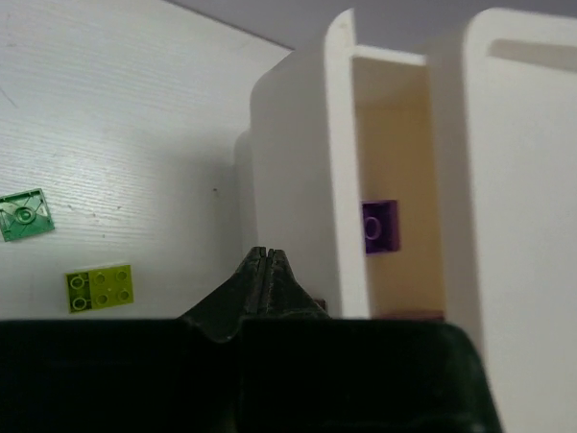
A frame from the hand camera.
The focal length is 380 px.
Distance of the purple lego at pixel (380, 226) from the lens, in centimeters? 22.0cm from the camera.
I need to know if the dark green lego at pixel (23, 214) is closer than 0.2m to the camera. no
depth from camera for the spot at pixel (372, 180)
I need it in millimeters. It's about 234mm away.
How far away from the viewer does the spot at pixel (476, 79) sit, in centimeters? It's 17.6cm away.
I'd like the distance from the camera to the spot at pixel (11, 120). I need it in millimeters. Depth: 284mm.
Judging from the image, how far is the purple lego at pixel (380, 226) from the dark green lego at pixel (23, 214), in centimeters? I get 26.4cm.
